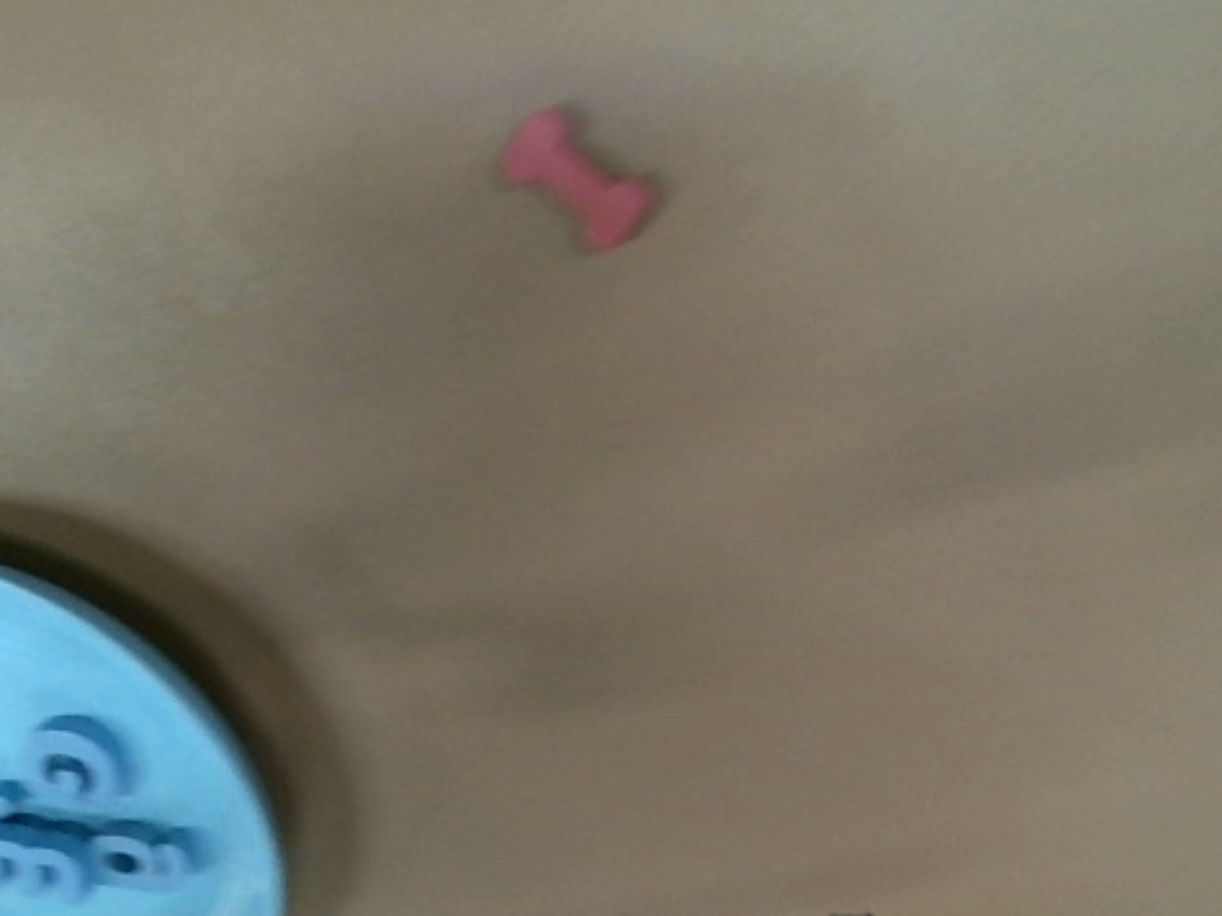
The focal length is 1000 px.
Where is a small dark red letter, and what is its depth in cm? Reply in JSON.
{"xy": [580, 181], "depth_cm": 22.2}
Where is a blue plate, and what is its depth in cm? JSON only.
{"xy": [191, 721], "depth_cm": 27.5}
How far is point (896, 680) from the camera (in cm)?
27.3
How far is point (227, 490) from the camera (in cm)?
26.9
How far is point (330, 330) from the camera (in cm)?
24.7
